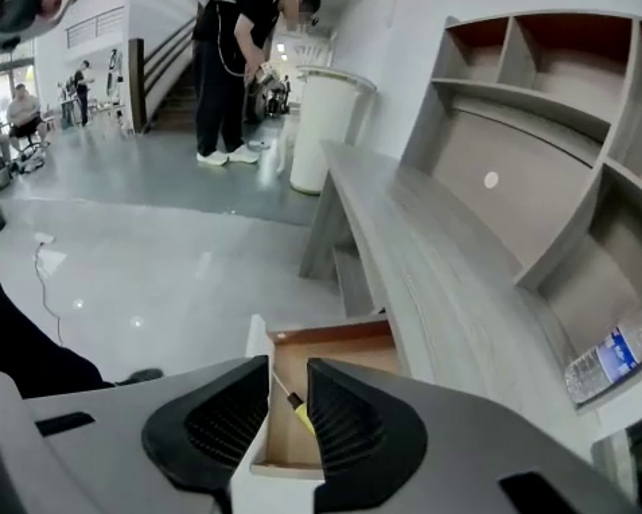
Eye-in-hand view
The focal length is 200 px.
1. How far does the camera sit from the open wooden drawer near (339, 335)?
Roughly 0.293m from the viewpoint.
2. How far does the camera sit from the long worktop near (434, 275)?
Roughly 0.247m from the viewpoint.
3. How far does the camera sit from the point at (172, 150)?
Roughly 1.477m from the viewpoint.
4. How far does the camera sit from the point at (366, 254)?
Roughly 0.264m from the viewpoint.
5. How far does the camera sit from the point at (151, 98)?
Roughly 1.574m from the viewpoint.
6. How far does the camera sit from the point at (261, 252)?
Roughly 1.141m from the viewpoint.
